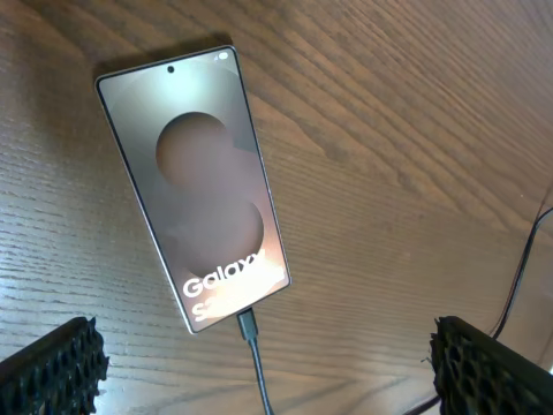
The distance between the lens and the surface at (x=485, y=196) is 0.387 m.
A straight line from the surface at (x=361, y=371) to the surface at (x=203, y=398) would be 0.157 m long.
The surface at (x=316, y=243) lies at a distance from the surface at (x=351, y=152) of about 0.073 m.
In the depth comparison of the surface at (x=476, y=194) and the surface at (x=316, y=243), the closer one is the surface at (x=316, y=243).
The camera is separated from the surface at (x=351, y=152) by 0.280 m.
Judging by eye, the surface at (x=429, y=42) is 0.295 m from the camera.
Along the camera's viewing axis, the surface at (x=361, y=371) is 0.349 m out.
The z-distance from the camera to the surface at (x=203, y=398) is 0.264 m.
